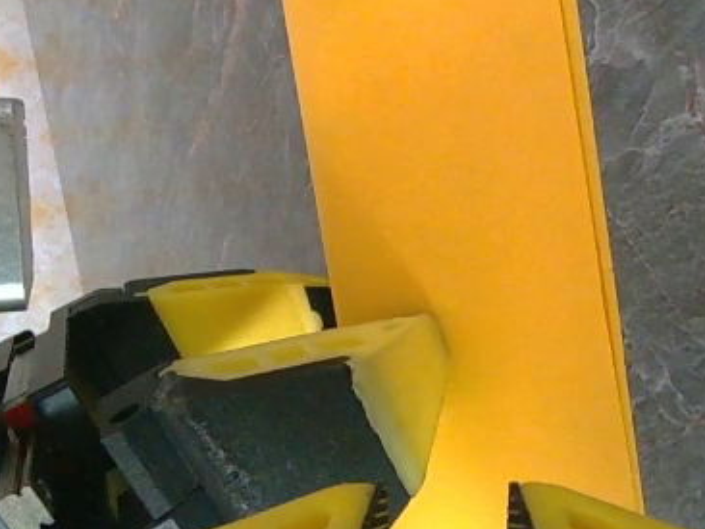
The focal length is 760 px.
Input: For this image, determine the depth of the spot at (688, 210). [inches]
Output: ~4.8 inches
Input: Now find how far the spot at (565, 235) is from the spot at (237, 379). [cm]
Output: ~6.9 centimeters
